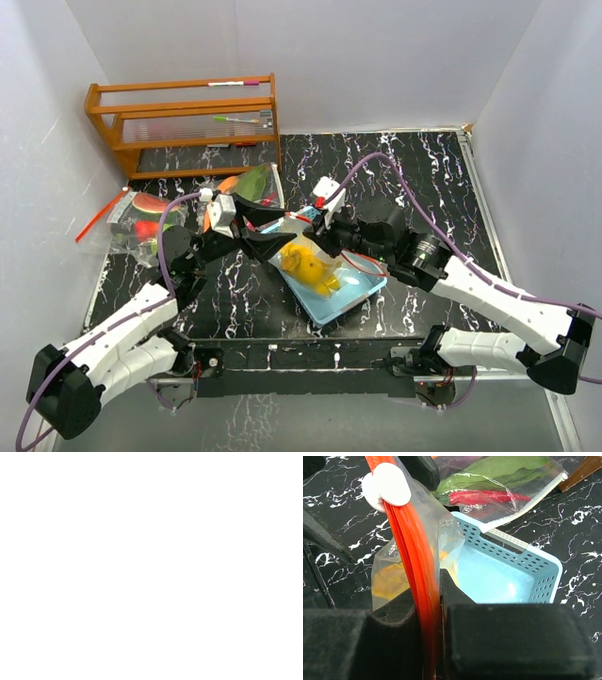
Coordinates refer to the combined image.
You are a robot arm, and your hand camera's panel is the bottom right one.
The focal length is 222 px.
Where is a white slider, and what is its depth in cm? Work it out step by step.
Position in the image: (386, 486)
Edge pixels: (364, 495), (405, 479)
Size in the image = sqrt((405 - 364)^2 + (495 - 479)^2) = 44 px
Physical size ≈ 1.6 cm
Depth = focal length * physical size / size in the image = 222 * 1.6 / 44 = 8.1 cm
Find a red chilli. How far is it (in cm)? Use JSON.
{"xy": [485, 497], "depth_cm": 43.1}
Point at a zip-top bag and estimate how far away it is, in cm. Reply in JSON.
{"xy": [429, 520], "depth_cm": 9.5}
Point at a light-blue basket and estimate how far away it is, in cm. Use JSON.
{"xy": [530, 573], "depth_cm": 42.2}
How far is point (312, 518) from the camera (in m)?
0.093
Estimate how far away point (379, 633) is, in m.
0.041
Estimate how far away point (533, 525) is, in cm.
47.2
